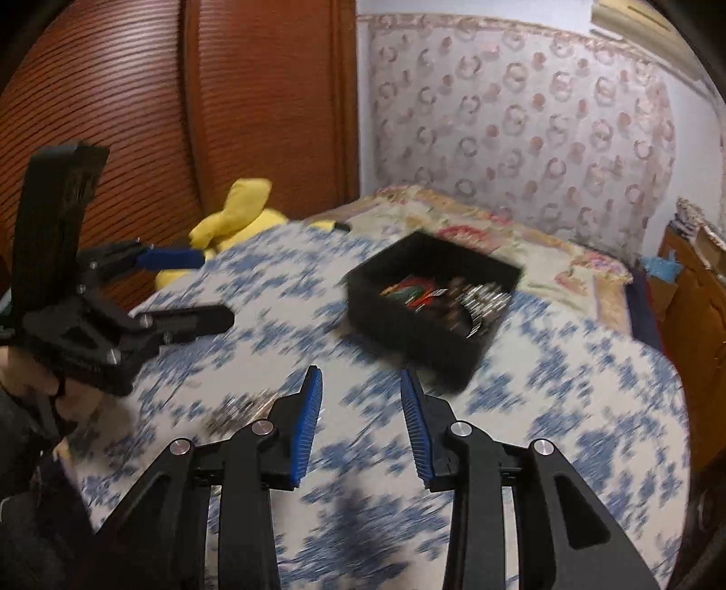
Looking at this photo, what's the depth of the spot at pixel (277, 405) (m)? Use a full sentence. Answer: The estimated depth of the spot at pixel (277, 405) from the camera is 0.091 m.
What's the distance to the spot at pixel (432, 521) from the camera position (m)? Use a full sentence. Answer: In camera coordinates, the spot at pixel (432, 521) has a depth of 0.131 m.
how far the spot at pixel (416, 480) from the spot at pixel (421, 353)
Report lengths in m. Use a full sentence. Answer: A string stretched from the spot at pixel (416, 480) to the spot at pixel (421, 353) would measure 0.100 m.
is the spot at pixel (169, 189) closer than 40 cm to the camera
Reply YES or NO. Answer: NO
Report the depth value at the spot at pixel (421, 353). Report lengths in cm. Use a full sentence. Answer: The spot at pixel (421, 353) appears at a camera distance of 21.9 cm.
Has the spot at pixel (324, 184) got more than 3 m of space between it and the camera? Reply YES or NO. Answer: NO
